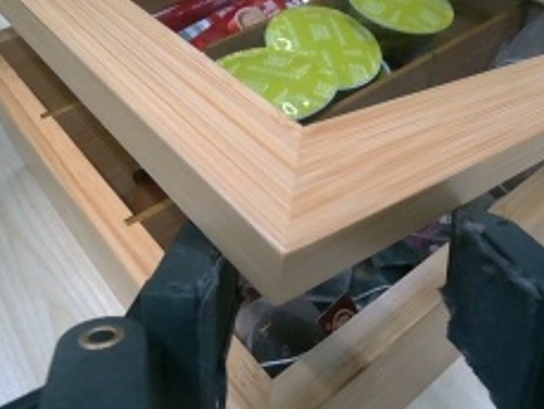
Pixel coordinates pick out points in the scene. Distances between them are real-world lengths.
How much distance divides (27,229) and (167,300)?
0.219m

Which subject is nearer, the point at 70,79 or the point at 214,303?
the point at 214,303

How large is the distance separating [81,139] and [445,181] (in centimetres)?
15.7

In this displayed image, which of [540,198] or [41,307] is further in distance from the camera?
[41,307]

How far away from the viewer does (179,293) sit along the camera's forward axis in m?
0.070

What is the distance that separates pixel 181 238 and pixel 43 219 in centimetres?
20.3

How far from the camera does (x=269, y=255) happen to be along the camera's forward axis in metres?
0.073

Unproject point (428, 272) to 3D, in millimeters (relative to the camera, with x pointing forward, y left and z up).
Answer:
(129, -40, -17)

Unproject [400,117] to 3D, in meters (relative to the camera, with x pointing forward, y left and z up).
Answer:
(0.099, -0.025, 0.017)

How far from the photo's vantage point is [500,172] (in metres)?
0.101

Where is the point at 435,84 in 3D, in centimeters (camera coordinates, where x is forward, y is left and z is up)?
(21.8, -7.0, 5.1)

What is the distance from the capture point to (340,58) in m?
0.225

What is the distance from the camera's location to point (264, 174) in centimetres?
8.3

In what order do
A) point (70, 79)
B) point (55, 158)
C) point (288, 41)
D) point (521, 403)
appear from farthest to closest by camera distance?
point (288, 41)
point (55, 158)
point (70, 79)
point (521, 403)

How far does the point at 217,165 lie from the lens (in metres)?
0.084

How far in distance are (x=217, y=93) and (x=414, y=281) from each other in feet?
0.216

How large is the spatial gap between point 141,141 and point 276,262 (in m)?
0.039

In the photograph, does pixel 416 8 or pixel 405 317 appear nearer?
pixel 405 317

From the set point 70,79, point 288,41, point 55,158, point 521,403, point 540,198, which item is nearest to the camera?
point 521,403

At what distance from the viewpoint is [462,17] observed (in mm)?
248

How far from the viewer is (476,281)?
0.271ft

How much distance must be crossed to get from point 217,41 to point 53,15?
0.338 feet

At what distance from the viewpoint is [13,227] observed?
10.35 inches
